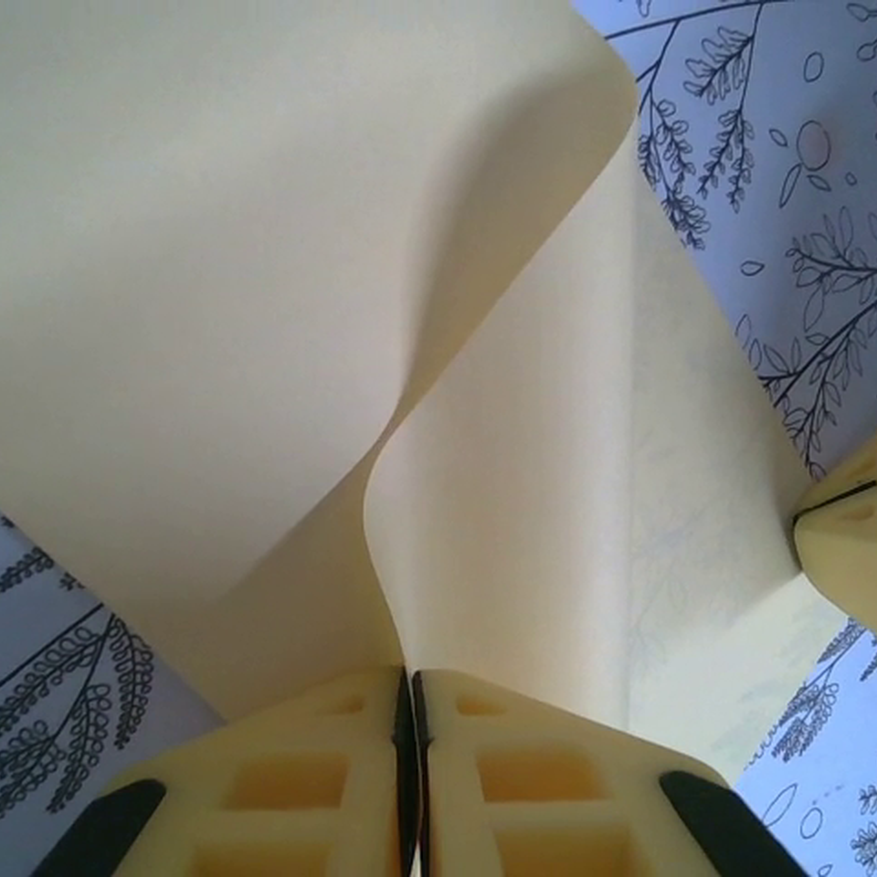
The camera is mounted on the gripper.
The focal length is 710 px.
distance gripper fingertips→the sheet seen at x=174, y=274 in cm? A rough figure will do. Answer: 6 centimeters
